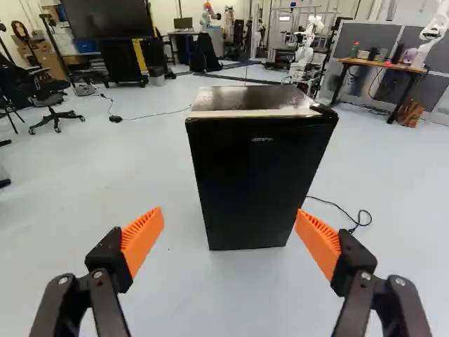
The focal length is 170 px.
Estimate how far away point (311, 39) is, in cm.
238.1
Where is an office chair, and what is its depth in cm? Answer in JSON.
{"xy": [51, 98], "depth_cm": 207.0}
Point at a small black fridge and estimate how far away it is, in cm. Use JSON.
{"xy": [257, 178], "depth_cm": 65.4}
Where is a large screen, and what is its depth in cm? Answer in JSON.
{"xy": [109, 20], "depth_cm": 298.5}
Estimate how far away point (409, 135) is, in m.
2.199
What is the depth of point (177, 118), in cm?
260.6
